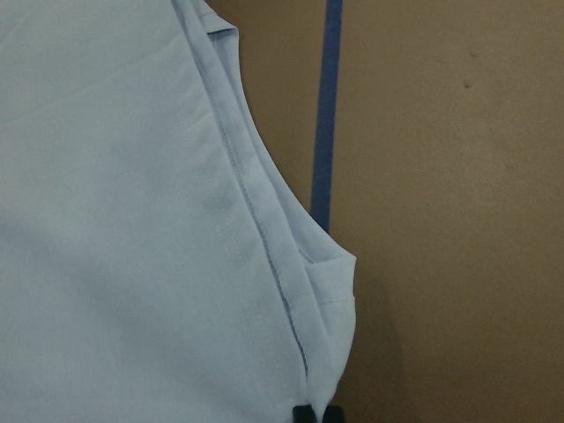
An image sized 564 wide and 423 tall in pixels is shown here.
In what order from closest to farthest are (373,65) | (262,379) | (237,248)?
(262,379)
(237,248)
(373,65)

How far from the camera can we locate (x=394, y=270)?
0.610 feet

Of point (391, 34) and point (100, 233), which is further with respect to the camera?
point (391, 34)

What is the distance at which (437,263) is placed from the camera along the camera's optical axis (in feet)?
0.60

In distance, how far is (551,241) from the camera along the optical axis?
17.9 cm

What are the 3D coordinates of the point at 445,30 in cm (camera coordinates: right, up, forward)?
(9.2, 10.2, 23.1)

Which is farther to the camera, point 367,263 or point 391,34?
point 391,34

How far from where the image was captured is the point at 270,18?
25.4cm

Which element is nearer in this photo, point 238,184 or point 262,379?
point 262,379

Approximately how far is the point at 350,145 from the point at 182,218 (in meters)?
0.09

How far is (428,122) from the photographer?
21.1cm

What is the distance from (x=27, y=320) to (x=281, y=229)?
134mm

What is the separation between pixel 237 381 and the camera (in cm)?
17.8

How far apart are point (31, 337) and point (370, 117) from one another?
0.20 meters

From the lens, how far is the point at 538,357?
0.538 feet

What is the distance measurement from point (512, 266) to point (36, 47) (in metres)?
0.32

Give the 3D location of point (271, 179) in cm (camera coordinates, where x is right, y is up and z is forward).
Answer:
(-0.6, 1.6, 21.1)

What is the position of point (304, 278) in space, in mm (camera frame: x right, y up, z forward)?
(10, -31, 187)

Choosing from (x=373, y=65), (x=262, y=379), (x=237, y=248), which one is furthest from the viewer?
(x=373, y=65)

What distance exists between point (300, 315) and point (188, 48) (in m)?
0.18

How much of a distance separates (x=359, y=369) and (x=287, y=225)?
0.07 meters

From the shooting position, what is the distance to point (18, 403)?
0.19 m

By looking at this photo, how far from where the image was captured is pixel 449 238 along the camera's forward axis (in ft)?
0.61
